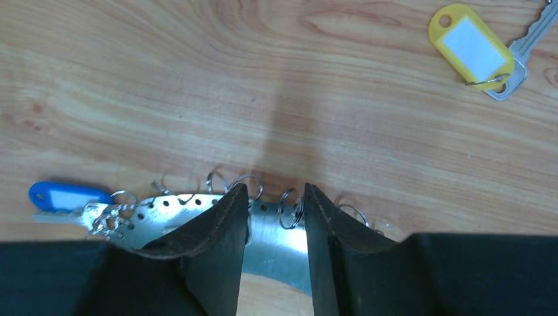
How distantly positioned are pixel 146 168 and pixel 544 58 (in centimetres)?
22.0

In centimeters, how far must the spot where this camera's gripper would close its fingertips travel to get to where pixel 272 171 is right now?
1.6

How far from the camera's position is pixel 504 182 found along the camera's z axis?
15.8cm

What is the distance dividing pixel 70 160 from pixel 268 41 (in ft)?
0.438

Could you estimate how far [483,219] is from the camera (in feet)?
0.537

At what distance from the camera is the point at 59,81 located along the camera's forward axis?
15.4 centimetres

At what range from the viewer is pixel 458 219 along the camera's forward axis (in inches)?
6.47

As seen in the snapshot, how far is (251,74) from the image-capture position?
15.0 cm

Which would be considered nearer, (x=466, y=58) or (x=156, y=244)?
(x=156, y=244)

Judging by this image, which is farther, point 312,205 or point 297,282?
point 297,282

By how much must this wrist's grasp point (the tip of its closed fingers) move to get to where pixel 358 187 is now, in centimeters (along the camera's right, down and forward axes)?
(5.3, 0.0, 1.3)

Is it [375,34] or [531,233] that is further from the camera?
[531,233]

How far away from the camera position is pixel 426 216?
0.165 metres

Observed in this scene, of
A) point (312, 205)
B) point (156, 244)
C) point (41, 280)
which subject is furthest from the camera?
point (312, 205)

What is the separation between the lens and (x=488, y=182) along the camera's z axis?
0.159m

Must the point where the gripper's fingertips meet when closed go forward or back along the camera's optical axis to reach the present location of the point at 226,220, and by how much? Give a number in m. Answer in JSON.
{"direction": "back", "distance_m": 0.054}

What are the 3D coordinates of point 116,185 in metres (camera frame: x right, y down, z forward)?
(-0.096, 0.018, 0.168)

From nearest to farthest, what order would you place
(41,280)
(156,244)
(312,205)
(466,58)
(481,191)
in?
1. (41,280)
2. (156,244)
3. (312,205)
4. (466,58)
5. (481,191)

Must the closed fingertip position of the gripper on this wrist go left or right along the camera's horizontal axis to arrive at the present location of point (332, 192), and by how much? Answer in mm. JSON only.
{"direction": "right", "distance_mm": 39}

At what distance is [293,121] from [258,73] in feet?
0.103

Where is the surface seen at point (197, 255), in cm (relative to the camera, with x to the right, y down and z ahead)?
(-1.7, 2.1, 6.1)

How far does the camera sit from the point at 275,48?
14.6 cm

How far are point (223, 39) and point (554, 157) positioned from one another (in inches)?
7.50

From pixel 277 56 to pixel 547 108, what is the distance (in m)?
0.145

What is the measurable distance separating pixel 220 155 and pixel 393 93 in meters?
0.100

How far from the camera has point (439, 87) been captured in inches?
5.80

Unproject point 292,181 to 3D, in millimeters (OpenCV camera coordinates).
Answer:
(9, 14, 163)
